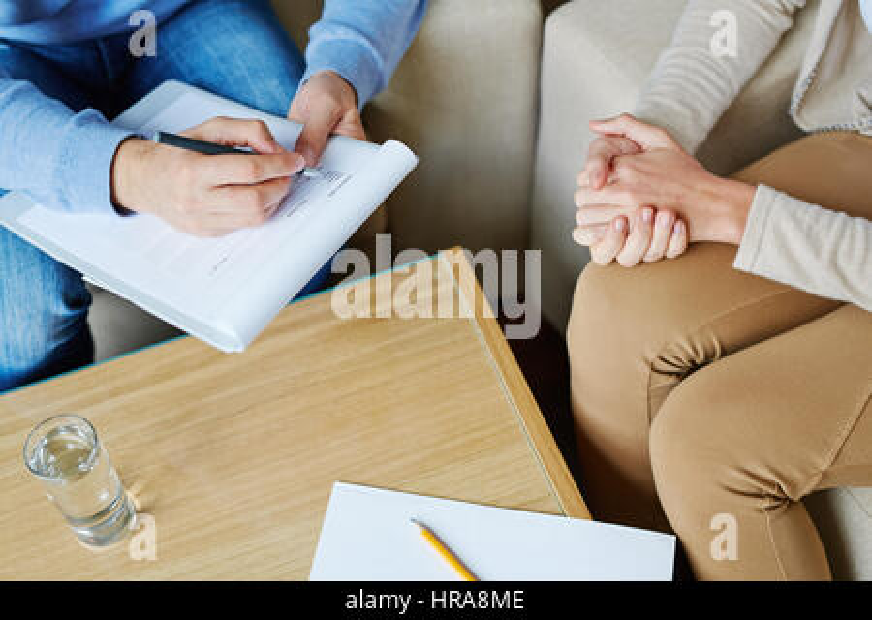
Input: From the image, estimate how long the white paper on table near (x=477, y=545) really is. [metres] Format: JSON
Output: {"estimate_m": 0.282}
Input: Looking at the yellow pencil, how wide is it (metres)? Format: JSON
Output: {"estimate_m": 0.008}
Input: what length is the black pen
[metres] Format: JSON
Output: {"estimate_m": 0.148}
Input: Quick one: is the glass of water under 0.1 meters wide? Format: JSON
Output: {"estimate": true}
Input: How wide is the black pen where the fingers would close on it (metres)? Format: JSON
Output: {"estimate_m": 0.010}
Input: What is the distance between the camera and the white paper on table near (x=477, y=545) (metres)? Format: JSON
Output: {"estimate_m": 0.944}
